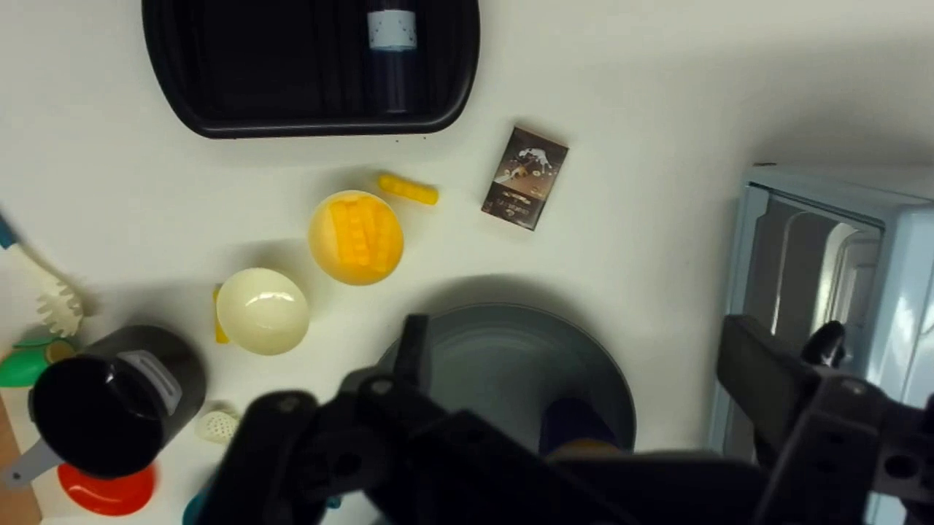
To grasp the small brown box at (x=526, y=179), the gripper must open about 5 cm.
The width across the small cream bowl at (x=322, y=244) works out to 8 cm.
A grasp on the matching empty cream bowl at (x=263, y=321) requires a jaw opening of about 8 cm.
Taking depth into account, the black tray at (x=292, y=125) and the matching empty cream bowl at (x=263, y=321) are 18 cm apart.
